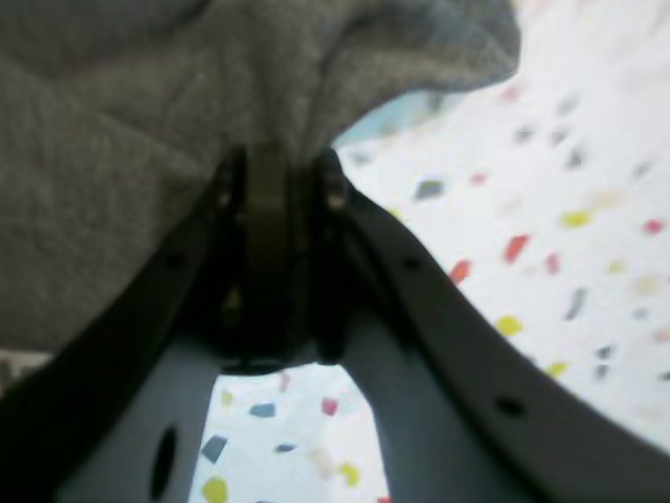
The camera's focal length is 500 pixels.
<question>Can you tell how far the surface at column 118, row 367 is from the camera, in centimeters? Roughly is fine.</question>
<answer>Its depth is about 6 centimeters.</answer>
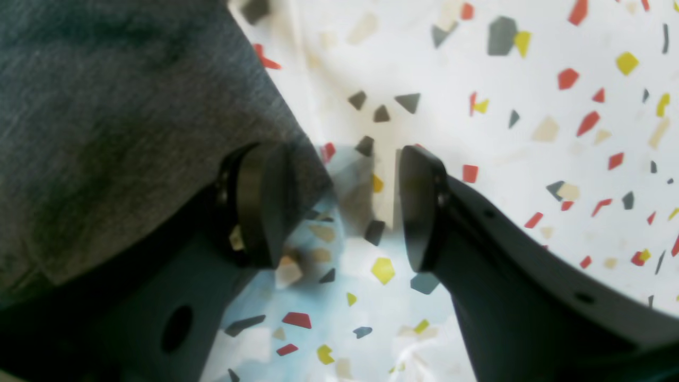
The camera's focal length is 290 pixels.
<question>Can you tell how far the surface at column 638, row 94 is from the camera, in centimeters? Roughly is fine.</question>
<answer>Its depth is about 13 centimeters.</answer>
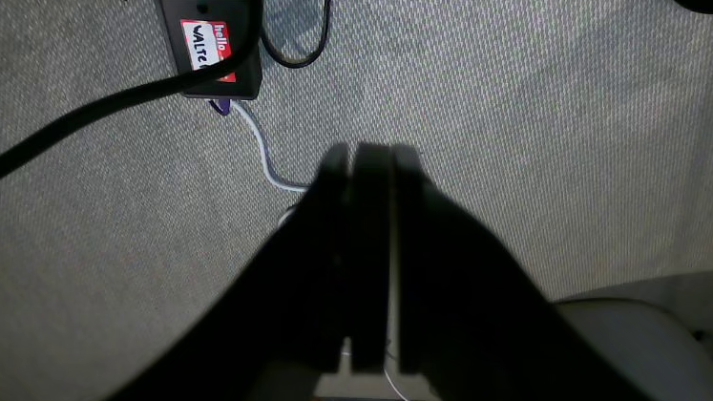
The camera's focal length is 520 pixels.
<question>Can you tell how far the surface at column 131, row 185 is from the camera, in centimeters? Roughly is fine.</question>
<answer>Its depth is about 64 centimeters.</answer>
